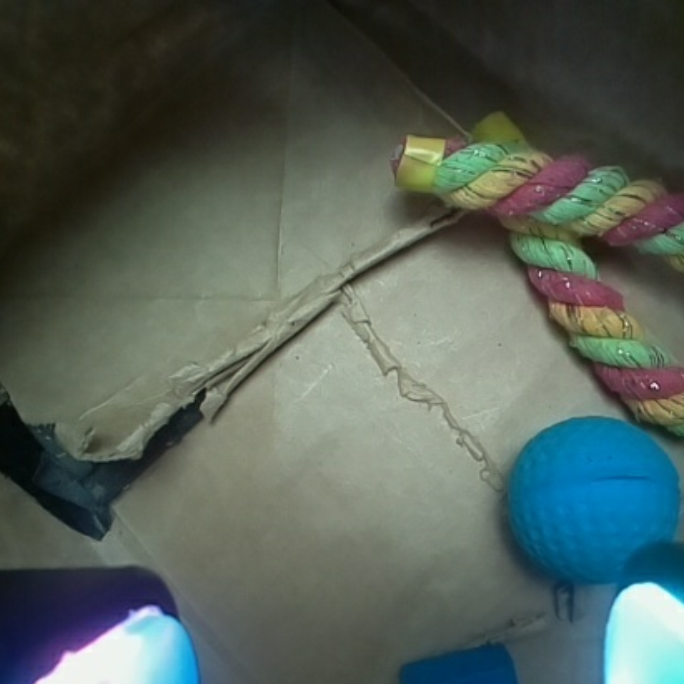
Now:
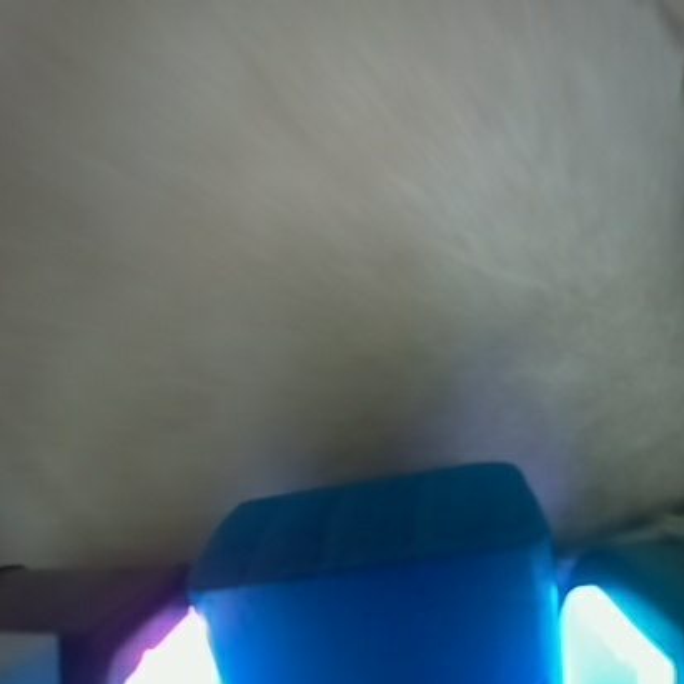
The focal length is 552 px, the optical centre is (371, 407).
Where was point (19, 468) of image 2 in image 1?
[206, 645]
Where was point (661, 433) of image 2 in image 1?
[494, 608]
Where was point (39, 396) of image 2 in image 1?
[219, 610]
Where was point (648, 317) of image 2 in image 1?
[481, 560]
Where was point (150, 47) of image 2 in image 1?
[275, 466]
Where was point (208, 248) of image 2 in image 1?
[300, 544]
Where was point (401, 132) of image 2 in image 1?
[377, 497]
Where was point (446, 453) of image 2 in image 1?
[405, 624]
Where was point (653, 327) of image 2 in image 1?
[483, 564]
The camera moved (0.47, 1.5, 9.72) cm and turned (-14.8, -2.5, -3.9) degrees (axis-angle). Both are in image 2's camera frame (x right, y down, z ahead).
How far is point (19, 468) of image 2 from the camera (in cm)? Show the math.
Match in image 1: (206, 645)
Lens distortion: too large to triangulate
Depth ≈ 7.3 cm
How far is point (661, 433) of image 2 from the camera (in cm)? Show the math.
Match in image 1: (494, 608)
Lens distortion: small
With the camera's turn undone = (494, 608) rotated by (14.8, 2.5, 3.9) degrees = (503, 467)
Shift in x = 503 − 661 = -158 px
Pixels from centre = 503 − 371 = 132 px
Depth = (focal length × move right − pixels from centre × move ahead) ÷ shift = (552 × 0.47 − 132 × 9.72) ÷ (-158) = (259.44 − 1283.04) ÷ (-158) = -1023.6 ÷ (-158) = 6.5 cm
